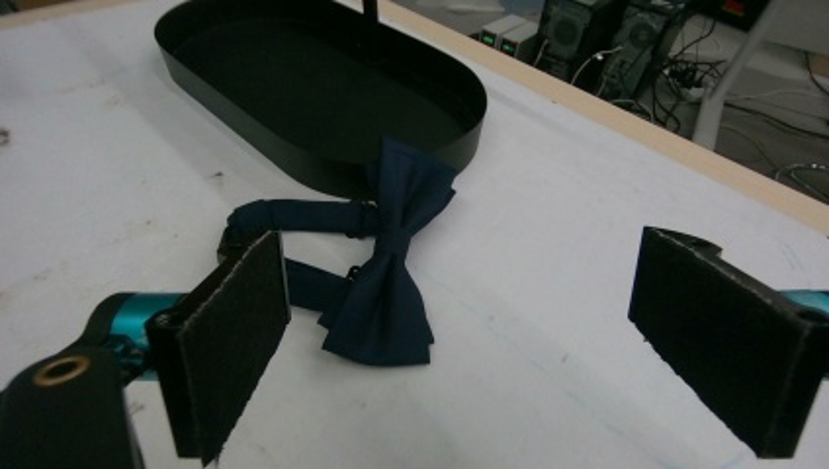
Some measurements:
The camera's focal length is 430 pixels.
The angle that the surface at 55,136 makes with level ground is 0 deg.
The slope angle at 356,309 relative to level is 29 deg.
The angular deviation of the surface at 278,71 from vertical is 89 deg.
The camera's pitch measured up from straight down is 42 deg.
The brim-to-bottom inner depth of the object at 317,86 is 1.1 in.
